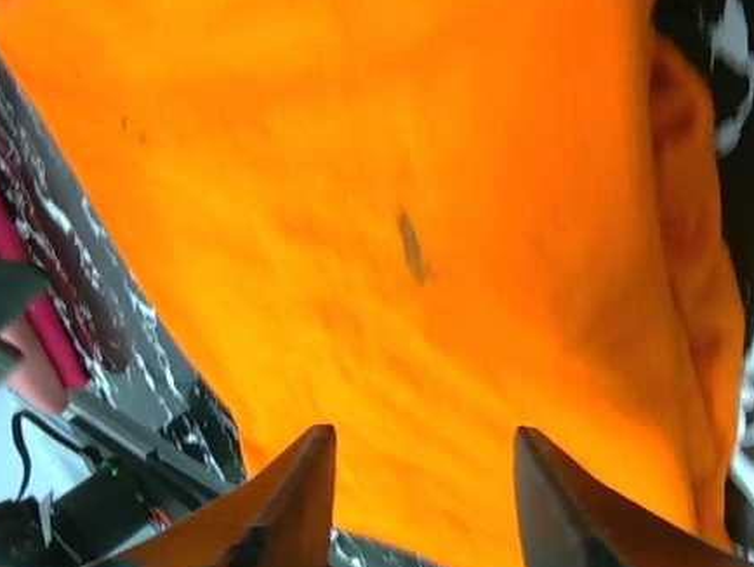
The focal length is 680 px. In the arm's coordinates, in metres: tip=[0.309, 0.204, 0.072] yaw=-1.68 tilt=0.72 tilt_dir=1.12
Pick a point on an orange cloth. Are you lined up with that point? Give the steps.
Orange cloth: at (395, 164)
Going straight down, the gripper lands at: (505, 367)
Gap right in the image ≈ -0.034 m
Gap up in the image ≈ 0.044 m
Image right, in the arm's axes = (cos(yaw), sin(yaw)) = (cos(-1.68), sin(-1.68)) = (-0.109, -0.994)
Image up, in the arm's axes = (-sin(yaw), cos(yaw)) = (0.994, -0.109)
Move = gap right × image right + gap up × image up = -0.034 × (-0.109, -0.994) + 0.044 × (0.994, -0.109) = (0.047, 0.029) m
Goal = tip + move = (0.309, 0.204) + (0.047, 0.029) = (0.356, 0.233) m
Distance to move = √(0.047² + 0.029²) = 0.055 m
Lined up (within 0.02 m)? 0.055 ≥ 0.02, so no
